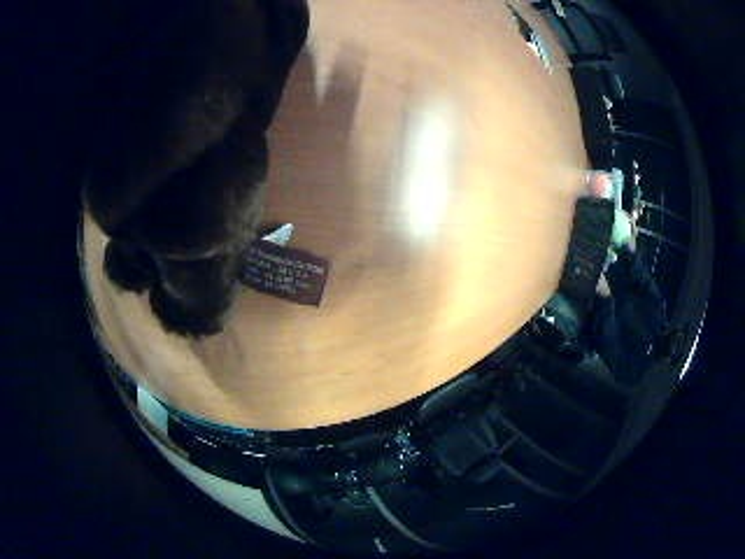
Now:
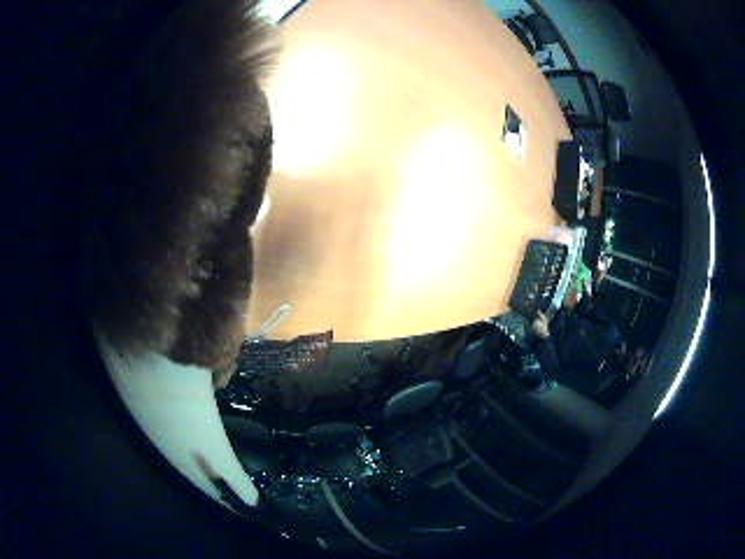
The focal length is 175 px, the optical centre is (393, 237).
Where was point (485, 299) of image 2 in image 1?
[538, 286]
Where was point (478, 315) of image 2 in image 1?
[529, 310]
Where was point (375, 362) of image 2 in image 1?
hidden
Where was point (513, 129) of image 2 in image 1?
[526, 37]
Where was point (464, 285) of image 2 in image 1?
[518, 280]
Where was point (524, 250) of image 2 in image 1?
[571, 204]
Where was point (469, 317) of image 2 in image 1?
[519, 319]
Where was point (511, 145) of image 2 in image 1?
[531, 49]
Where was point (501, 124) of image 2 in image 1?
[510, 20]
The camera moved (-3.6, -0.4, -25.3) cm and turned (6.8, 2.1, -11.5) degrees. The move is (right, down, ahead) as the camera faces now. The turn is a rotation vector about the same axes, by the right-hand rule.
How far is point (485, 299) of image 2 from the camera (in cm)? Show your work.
Same point in image 1: (538, 286)
Lens distortion: too large to triangulate
Depth ≈ 58.3 cm
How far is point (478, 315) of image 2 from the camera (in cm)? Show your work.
Same point in image 1: (529, 310)
Lens distortion: too large to triangulate
Depth ≈ 59.3 cm
